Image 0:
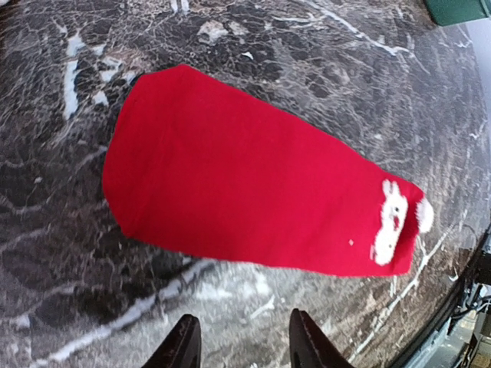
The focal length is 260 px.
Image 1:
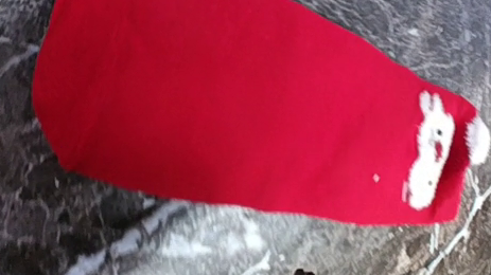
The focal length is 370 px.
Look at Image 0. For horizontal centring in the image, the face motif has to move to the left.
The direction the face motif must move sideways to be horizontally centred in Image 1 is left.
